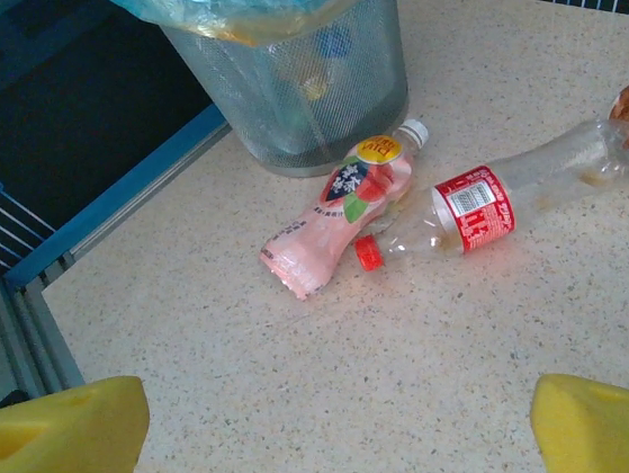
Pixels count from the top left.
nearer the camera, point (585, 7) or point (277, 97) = point (277, 97)
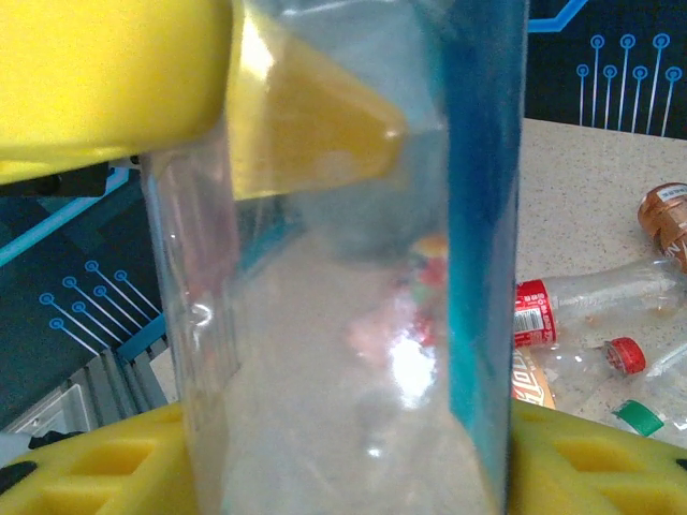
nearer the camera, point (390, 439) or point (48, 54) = point (48, 54)
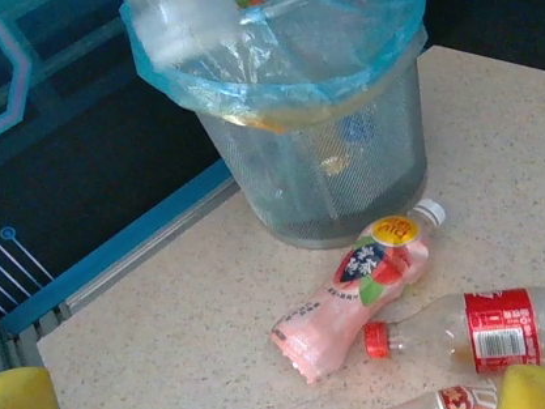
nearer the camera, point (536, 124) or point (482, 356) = point (482, 356)
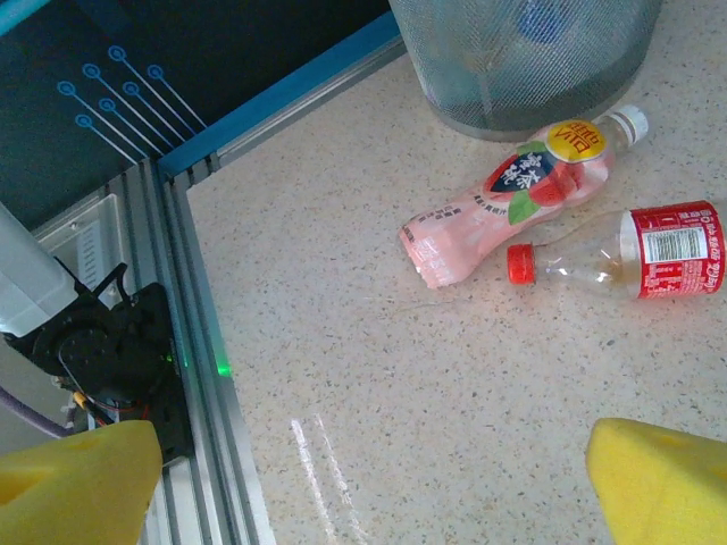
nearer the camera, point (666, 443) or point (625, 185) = point (666, 443)
